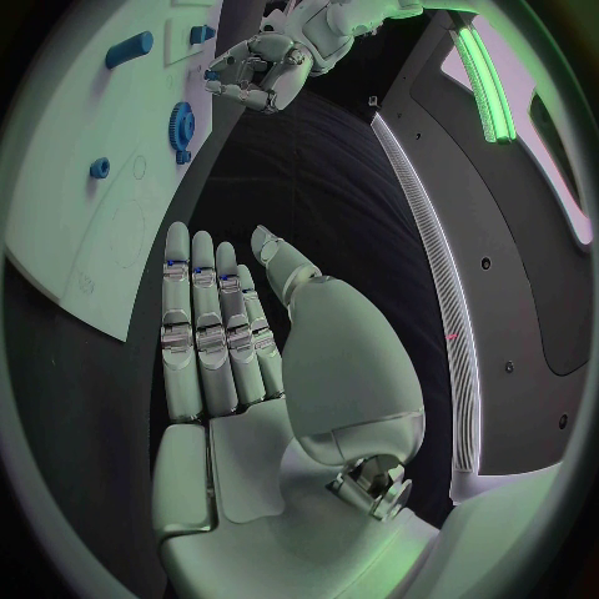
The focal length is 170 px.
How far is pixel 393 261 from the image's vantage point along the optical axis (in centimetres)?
111.7

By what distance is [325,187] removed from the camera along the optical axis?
38.09 inches

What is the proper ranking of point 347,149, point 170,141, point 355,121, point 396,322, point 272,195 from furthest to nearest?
1. point 355,121
2. point 347,149
3. point 396,322
4. point 272,195
5. point 170,141

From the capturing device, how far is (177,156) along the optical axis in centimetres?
18.5

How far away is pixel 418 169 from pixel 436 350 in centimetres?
174.4

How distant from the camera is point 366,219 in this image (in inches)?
42.94

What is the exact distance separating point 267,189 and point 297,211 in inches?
6.86

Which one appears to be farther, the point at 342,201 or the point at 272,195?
the point at 342,201

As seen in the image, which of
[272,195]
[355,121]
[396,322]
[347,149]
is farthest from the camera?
[355,121]

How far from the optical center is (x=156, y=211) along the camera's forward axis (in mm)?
176

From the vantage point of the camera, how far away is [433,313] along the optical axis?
4.085ft

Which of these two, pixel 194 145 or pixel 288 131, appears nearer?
pixel 194 145

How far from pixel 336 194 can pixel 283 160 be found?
0.38m

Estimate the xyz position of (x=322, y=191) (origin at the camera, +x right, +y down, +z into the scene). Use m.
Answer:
(0.169, -0.530, 0.943)

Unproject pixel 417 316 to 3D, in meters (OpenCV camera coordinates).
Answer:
(0.952, 0.110, 1.095)

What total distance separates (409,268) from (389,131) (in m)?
2.03

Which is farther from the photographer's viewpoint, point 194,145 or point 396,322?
point 396,322

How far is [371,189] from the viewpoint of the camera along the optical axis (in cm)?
129.2

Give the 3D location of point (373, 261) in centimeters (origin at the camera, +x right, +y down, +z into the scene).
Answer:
(50.5, -19.2, 99.4)

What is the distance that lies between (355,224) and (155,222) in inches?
41.60

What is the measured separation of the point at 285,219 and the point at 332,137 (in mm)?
1153

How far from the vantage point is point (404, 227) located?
141.1 cm

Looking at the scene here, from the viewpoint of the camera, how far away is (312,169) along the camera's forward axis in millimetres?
970
